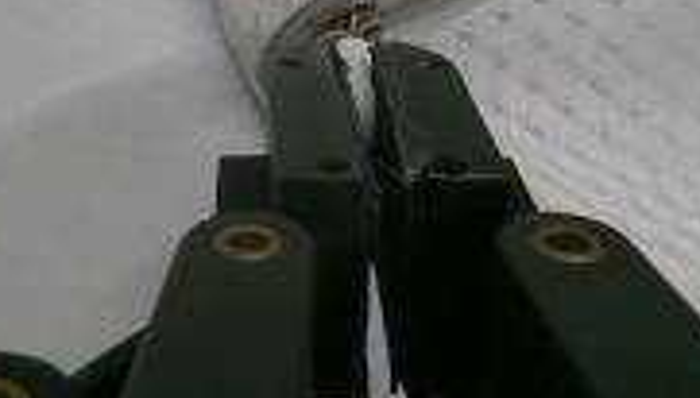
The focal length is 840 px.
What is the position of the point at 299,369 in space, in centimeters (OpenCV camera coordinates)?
(-0.4, 1.2, 6.0)

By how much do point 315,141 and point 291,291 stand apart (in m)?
0.022

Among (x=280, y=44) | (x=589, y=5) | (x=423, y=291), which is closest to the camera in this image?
(x=423, y=291)

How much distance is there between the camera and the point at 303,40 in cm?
11.5

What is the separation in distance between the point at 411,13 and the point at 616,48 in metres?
0.038

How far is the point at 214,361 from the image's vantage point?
59mm

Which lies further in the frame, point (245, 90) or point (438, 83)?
point (245, 90)

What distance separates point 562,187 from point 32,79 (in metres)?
0.084

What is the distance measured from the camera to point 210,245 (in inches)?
2.82

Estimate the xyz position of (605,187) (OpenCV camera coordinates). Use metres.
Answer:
(0.040, -0.002, 0.139)

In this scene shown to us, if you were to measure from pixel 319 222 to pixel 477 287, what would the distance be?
0.051ft

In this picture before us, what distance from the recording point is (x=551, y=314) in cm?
6.4

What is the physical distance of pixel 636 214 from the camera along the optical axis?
140 millimetres

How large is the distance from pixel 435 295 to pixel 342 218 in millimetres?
11

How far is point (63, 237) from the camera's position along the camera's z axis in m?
0.118

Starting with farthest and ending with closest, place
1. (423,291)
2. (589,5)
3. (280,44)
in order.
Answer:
1. (589,5)
2. (280,44)
3. (423,291)

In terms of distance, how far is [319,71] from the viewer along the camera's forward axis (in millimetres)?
98

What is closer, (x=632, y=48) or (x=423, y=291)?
(x=423, y=291)

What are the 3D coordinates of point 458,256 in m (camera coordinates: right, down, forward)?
(0.010, 0.005, 0.079)

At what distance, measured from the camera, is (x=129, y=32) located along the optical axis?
132 mm

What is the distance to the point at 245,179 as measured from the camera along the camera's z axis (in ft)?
0.290

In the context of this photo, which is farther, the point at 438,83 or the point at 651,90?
the point at 651,90

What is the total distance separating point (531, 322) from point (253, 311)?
0.82 inches
